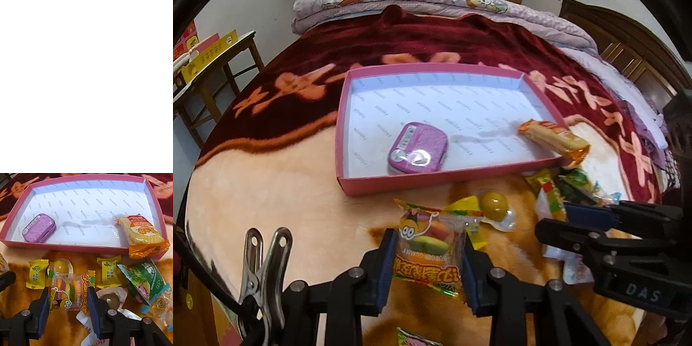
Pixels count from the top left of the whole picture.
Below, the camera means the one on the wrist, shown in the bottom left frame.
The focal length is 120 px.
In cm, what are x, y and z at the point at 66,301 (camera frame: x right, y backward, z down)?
(-1.7, -10.2, 3.7)

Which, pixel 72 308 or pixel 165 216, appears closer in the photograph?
pixel 72 308

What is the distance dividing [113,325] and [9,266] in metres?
0.20

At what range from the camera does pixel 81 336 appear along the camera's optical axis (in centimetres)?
13.3

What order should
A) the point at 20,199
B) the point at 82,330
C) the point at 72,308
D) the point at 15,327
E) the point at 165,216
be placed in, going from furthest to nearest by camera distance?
1. the point at 20,199
2. the point at 165,216
3. the point at 82,330
4. the point at 72,308
5. the point at 15,327

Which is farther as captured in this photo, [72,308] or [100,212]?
[100,212]

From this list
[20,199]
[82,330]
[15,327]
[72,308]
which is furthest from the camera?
[20,199]

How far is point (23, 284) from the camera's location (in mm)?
171

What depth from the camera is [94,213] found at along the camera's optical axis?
7.95 inches

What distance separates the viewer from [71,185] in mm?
240

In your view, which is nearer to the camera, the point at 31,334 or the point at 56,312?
the point at 31,334

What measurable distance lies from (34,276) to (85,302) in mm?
88

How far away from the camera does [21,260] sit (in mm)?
190

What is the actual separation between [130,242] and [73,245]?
0.228 feet

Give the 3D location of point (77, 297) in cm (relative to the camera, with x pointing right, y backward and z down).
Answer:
(-0.8, -10.5, 3.5)

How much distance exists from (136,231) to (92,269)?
0.259ft

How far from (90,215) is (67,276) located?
13.2cm

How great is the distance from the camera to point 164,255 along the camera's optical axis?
15.8cm

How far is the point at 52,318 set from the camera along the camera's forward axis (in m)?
0.15

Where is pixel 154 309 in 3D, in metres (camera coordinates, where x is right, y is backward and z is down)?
(0.088, -0.123, 0.061)

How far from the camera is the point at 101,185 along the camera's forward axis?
9.03 inches

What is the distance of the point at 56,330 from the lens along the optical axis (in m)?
0.14

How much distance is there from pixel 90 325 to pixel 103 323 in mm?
66
